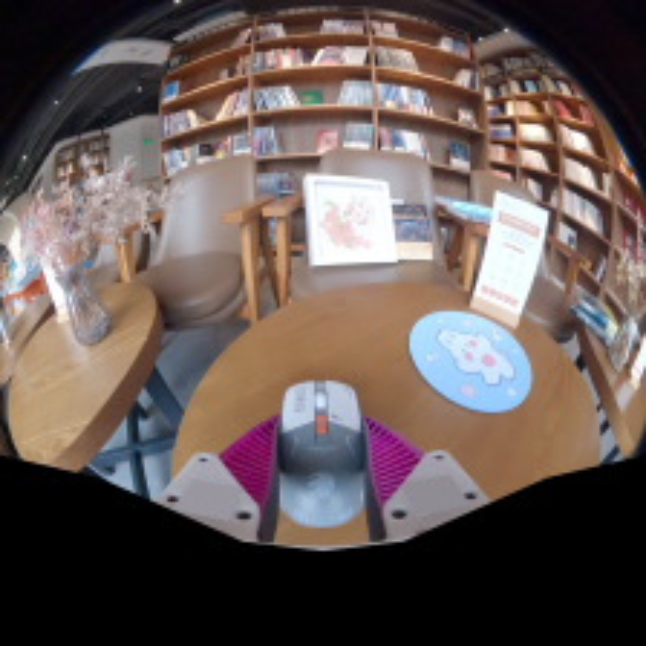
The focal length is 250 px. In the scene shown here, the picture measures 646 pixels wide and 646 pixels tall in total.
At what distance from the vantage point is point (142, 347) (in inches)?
12.37

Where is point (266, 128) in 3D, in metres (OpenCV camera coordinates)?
(-0.395, -1.354, 1.340)

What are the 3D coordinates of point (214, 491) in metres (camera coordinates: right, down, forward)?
(-0.040, 0.063, 0.071)

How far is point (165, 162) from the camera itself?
57.02 inches

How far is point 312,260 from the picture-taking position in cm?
72.6

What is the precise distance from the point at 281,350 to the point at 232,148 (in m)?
1.843

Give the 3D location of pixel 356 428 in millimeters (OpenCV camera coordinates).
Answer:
(18, 57, 127)

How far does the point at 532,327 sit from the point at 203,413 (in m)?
0.545

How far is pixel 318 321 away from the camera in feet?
1.219

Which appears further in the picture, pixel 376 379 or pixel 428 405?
pixel 376 379

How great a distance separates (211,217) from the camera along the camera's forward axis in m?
0.892

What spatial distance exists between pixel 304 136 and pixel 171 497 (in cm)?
212.9

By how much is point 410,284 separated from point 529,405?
320mm

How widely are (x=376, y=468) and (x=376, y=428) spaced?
40 millimetres

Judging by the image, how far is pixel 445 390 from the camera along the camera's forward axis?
0.846 ft

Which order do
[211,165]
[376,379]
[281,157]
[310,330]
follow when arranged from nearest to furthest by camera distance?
[376,379]
[310,330]
[211,165]
[281,157]

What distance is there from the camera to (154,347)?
0.349 m

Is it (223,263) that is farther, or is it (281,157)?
(281,157)

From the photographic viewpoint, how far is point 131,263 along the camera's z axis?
0.787m

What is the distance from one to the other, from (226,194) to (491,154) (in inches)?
142.82

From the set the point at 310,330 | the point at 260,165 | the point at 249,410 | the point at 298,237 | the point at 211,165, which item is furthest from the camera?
the point at 298,237

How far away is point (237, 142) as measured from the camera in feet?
4.657

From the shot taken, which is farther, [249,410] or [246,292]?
[246,292]
